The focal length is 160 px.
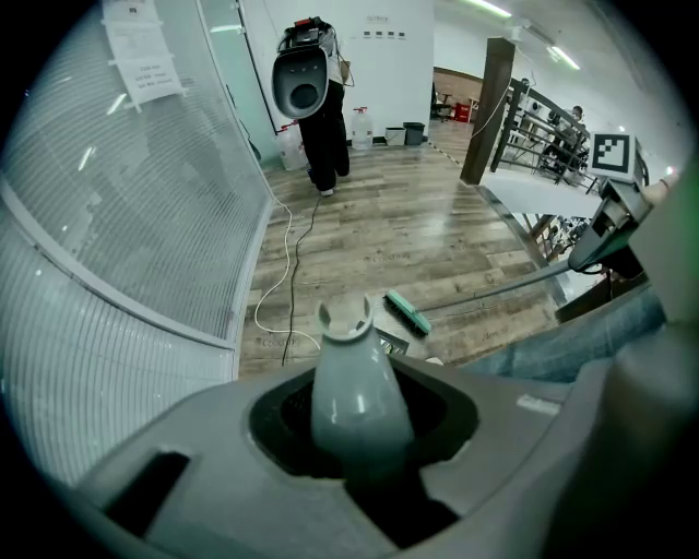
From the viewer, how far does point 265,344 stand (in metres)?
0.717

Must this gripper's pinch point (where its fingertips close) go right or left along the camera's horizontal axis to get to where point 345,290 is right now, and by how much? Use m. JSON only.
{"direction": "left", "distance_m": 0.047}

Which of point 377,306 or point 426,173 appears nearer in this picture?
point 377,306

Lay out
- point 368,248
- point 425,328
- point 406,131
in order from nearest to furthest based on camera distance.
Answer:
point 425,328 → point 368,248 → point 406,131

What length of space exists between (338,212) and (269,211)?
2.008 ft

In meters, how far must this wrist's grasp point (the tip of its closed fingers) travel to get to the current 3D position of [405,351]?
0.626

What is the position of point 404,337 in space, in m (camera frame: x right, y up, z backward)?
(0.222, -0.264, -0.671)

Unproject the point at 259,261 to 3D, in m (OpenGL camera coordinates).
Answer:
(-0.623, 0.105, -0.997)

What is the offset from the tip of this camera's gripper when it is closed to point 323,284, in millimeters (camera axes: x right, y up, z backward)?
(-164, 16, -743)

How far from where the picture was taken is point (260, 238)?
1.087 meters

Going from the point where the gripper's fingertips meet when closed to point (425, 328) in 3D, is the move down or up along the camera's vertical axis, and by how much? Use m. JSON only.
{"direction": "down", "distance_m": 0.144}

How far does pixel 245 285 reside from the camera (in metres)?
0.873

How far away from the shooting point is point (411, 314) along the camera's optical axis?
1.972ft

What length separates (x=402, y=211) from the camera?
1.081 meters

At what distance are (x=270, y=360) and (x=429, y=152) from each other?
8.429 feet

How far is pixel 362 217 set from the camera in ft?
3.566

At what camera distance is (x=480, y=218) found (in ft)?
3.222

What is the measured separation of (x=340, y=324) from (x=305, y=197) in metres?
1.149

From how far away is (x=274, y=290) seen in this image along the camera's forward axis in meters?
0.869

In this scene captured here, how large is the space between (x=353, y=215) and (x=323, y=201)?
32.7 centimetres

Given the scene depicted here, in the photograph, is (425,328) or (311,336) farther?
(311,336)

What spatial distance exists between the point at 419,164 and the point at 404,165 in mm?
177

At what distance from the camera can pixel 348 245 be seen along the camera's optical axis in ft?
3.185

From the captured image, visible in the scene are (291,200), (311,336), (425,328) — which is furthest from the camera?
(291,200)

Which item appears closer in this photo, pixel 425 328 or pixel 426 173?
pixel 425 328

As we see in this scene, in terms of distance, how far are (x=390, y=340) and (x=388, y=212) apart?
84.3 cm

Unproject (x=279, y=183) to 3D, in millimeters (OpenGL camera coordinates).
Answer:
(-803, 1010, -1544)
